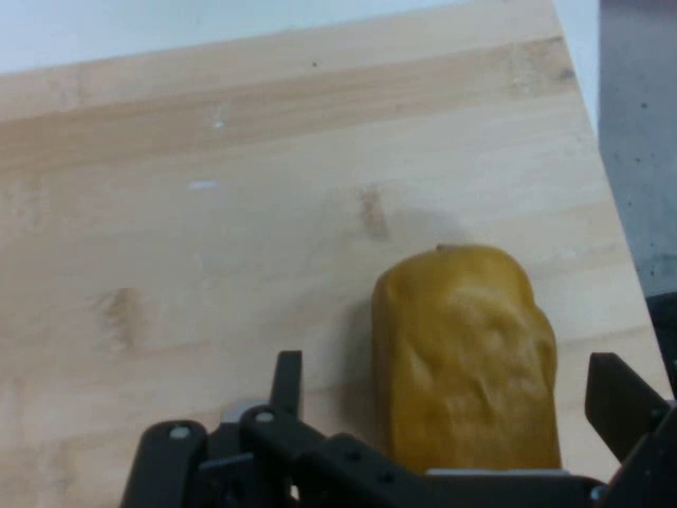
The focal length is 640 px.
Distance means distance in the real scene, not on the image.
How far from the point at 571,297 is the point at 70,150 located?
19.4cm

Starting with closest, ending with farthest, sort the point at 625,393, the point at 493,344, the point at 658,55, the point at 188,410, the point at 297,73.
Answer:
the point at 625,393, the point at 493,344, the point at 188,410, the point at 297,73, the point at 658,55

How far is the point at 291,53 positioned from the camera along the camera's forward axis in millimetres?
254

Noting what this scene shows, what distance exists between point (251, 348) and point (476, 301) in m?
0.084

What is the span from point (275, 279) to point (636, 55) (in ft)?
2.695

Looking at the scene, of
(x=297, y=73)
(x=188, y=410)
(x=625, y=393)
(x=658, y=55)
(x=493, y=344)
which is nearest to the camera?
(x=625, y=393)

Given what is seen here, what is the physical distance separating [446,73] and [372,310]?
0.104m

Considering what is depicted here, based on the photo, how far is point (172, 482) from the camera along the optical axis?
106 mm

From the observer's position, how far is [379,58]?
10.07 inches

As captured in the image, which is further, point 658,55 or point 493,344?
point 658,55

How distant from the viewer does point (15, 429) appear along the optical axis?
8.64 inches

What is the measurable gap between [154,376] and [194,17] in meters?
0.142

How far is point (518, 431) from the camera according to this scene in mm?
183

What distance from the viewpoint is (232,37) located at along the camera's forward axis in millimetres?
258

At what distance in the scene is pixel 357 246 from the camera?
23.9 centimetres

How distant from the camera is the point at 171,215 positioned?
23.8 cm

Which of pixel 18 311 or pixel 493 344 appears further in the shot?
pixel 18 311

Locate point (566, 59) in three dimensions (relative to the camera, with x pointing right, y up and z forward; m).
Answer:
(0.091, 0.078, 0.259)

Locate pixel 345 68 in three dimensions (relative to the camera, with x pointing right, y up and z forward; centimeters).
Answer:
(0.2, 7.3, 25.4)

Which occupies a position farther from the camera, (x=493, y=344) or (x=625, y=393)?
(x=493, y=344)

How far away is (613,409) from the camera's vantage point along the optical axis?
0.158 meters

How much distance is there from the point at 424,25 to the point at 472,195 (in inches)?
2.88

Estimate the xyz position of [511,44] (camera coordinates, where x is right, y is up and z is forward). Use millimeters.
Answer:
(69, 84, 260)
